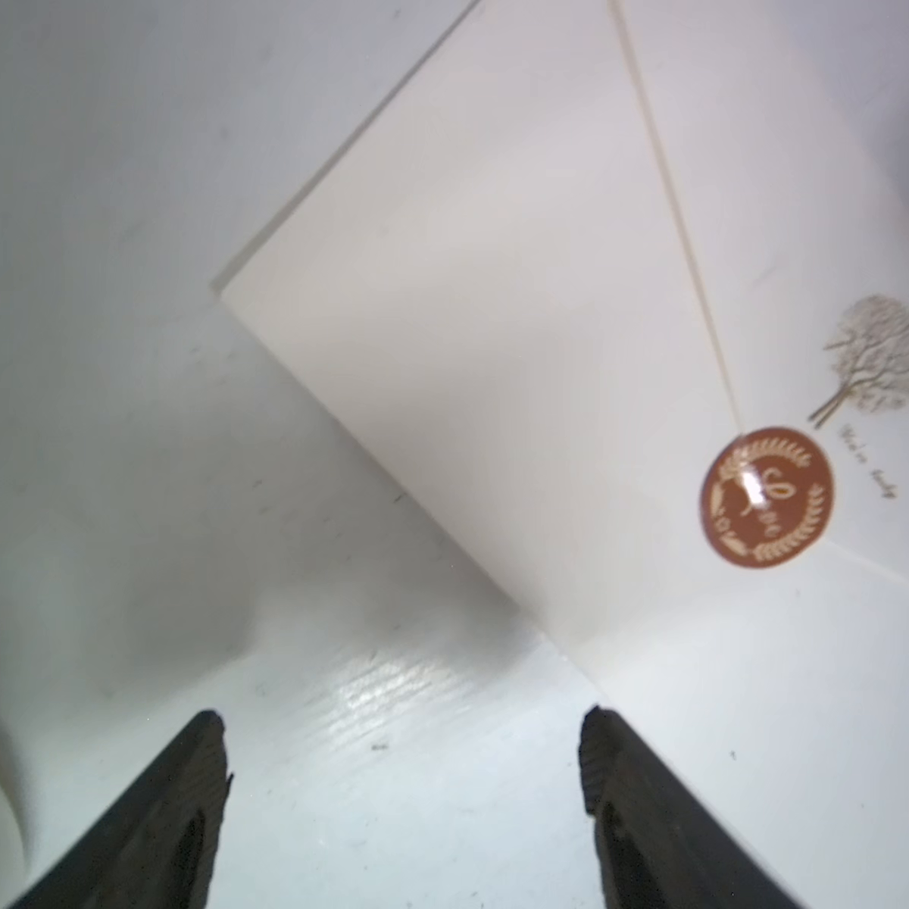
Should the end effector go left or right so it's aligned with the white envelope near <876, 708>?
right
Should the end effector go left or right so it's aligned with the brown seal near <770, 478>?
right
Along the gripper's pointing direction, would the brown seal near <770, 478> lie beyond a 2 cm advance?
yep
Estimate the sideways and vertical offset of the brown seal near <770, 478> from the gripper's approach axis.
right: 7.4 cm and up: 3.4 cm
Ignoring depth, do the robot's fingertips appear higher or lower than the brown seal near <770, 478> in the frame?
lower
